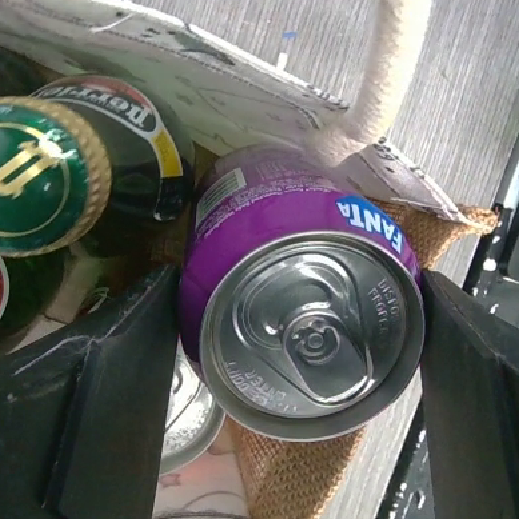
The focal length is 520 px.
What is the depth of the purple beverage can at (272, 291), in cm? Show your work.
True size ≈ 5.7 cm
Endpoints: (183, 274), (423, 320)
Apparent size = √((423 - 183)² + (320 - 274)²) = 244 px
Distance = focal length · true size / apparent size = 520 · 5.7 / 244 = 12.1 cm
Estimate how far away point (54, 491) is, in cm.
7.1
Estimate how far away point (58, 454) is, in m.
0.070
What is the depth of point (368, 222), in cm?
11.9
